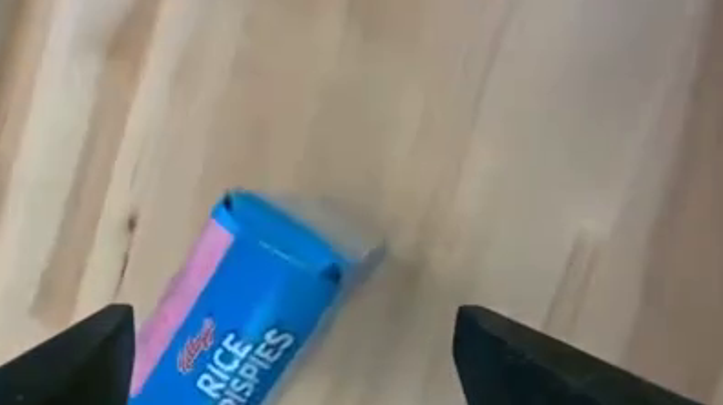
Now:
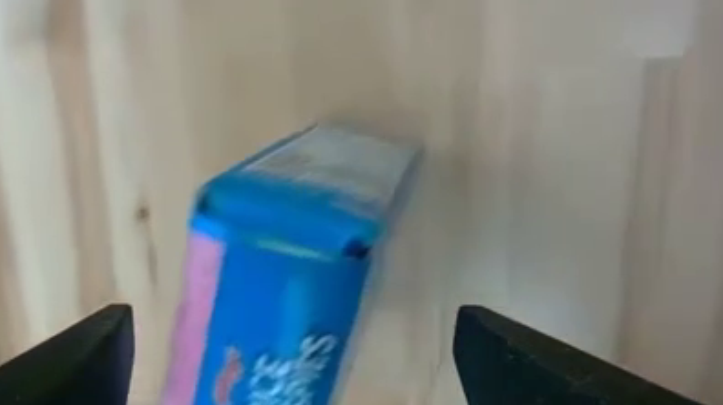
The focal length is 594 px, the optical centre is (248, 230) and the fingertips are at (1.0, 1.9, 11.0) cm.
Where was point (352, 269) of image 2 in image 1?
[325, 289]
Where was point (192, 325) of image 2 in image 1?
[183, 293]
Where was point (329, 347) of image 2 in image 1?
[286, 344]
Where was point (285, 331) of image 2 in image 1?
[257, 319]
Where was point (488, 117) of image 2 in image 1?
[448, 235]
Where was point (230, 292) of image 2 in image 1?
[226, 275]
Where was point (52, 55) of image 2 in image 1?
[106, 69]
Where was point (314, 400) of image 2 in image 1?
[257, 388]
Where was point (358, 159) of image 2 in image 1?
[340, 228]
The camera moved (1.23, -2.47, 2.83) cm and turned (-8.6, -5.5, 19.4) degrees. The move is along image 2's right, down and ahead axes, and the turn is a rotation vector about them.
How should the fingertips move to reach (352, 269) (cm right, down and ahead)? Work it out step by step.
Match in image 1: (325, 289)
Lens distortion: small
Without the rotation = (325, 289) rotated by (8.6, 5.5, -19.4) degrees = (383, 162)
Shift in y = 162 - 269 = -107 px
Pixels from centre = 162 - 230 = -68 px
Depth = (focal length · move down - pixels from centre · move ahead) / shift = (594 · (-2.47) - (-68) · 2.83) / (-107) = (-1467.18 - (-192.44)) / (-107) = -1274.74 / (-107) = 11.9 cm
Right of the camera = (x - centre x) · depth / focal length = (352 - 248) · 11.9 / 594 = 2.1 cm
Down from the camera = (y - centre y) · depth / focal length = (269 - 230) · 11.9 / 594 = 0.8 cm
Offset = (right, down, depth) - fingertips = (2.1, 0.8, 11.9) - (1.0, 1.9, 11.0) = (1.1, -1.1, 0.9) cm
Would the fingertips close on that exact spot? maybe
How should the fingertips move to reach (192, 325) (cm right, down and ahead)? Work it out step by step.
Match in image 1: (183, 293)
Lens distortion: small
Without the rotation = (183, 293) rotated by (8.6, 5.5, -19.4) degrees = (249, 213)
Shift in y = 213 - 325 = -112 px
Pixels from centre = 213 - 230 = -17 px
Depth = (focal length · move down - pixels from centre · move ahead) / shift = (594 · (-2.47) - (-17) · 2.83) / (-112) = (-1467.18 - (-48.11)) / (-112) = -1419.07 / (-112) = 12.7 cm
Right of the camera = (x - centre x) · depth / focal length = (192 - 248) · 12.7 / 594 = -1.2 cm
Down from the camera = (y - centre y) · depth / focal length = (325 - 230) · 12.7 / 594 = 2.0 cm
Offset = (right, down, depth) - fingertips = (-1.2, 2.0, 12.7) - (1.0, 1.9, 11.0) = (-2.2, 0.1, 1.7) cm
Would the fingertips close on that exact spot? no
